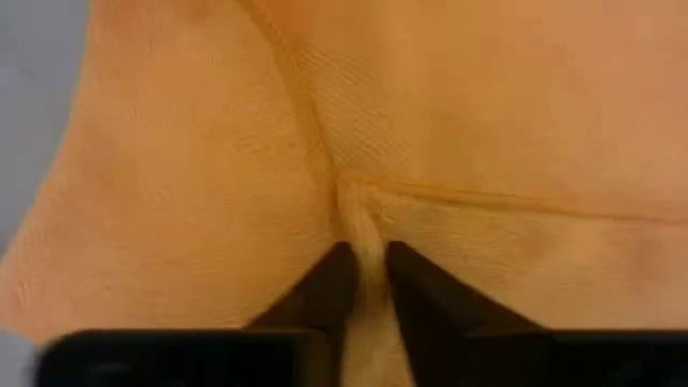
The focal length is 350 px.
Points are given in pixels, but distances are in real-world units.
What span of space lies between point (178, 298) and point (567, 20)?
16.0 cm

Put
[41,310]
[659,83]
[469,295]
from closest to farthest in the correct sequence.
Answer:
[469,295]
[659,83]
[41,310]

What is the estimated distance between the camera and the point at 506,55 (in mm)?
112

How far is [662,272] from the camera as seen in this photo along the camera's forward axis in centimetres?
11.0

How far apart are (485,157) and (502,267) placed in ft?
0.12

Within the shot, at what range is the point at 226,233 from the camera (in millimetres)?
117

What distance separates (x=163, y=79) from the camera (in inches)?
4.96

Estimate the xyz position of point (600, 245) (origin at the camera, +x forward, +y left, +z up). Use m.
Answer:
(0.111, -0.083, -0.016)

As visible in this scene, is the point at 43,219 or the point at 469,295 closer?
the point at 469,295

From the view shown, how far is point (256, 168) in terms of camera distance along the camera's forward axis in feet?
0.38

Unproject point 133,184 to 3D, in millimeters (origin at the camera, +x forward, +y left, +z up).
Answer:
(127, 76, 4)

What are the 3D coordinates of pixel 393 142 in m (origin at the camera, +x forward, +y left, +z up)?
(0.113, -0.017, 0.017)

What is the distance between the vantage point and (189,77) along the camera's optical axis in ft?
0.41

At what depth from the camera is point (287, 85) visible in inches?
4.67

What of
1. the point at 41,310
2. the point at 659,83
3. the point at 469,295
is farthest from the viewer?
the point at 41,310

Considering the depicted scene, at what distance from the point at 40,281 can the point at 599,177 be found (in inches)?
7.93

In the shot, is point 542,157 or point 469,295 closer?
point 469,295

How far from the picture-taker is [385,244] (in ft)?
0.36

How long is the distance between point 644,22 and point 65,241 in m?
0.21

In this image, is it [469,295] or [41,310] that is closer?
[469,295]

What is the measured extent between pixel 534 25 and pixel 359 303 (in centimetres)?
10.6

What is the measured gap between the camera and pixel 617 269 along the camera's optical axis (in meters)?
0.11

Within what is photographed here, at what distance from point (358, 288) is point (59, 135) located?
12.6cm
